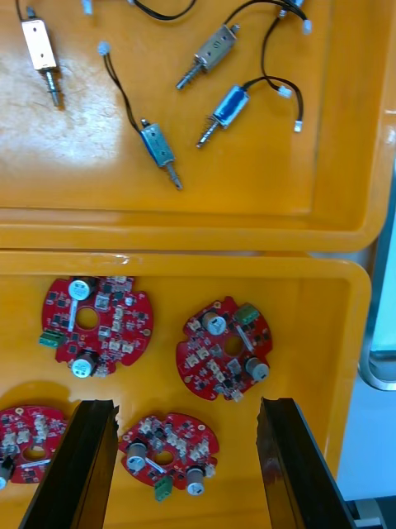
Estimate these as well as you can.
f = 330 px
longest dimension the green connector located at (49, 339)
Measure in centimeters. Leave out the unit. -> 1.8
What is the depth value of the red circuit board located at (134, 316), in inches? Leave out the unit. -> 10.4
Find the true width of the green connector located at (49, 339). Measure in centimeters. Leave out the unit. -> 1.3
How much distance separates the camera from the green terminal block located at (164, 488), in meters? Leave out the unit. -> 0.300
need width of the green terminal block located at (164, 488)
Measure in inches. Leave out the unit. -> 0.6
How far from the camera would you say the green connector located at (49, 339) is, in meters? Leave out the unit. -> 0.252
